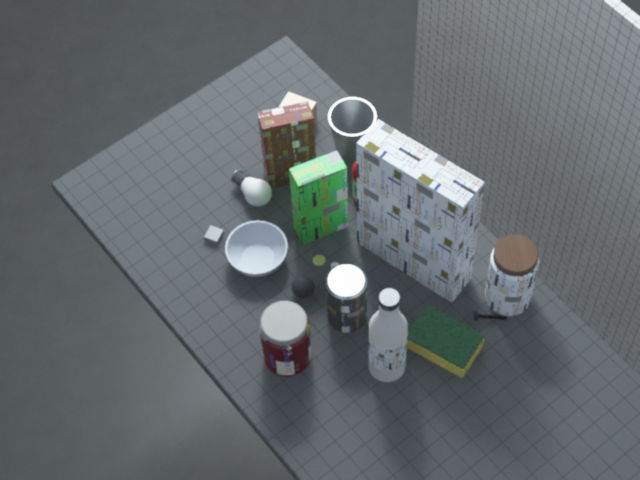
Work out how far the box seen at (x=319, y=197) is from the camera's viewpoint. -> 214 centimetres
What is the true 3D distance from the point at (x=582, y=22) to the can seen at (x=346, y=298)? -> 69 centimetres
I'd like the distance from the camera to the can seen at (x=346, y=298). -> 205 centimetres
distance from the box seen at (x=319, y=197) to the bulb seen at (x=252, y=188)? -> 16 centimetres
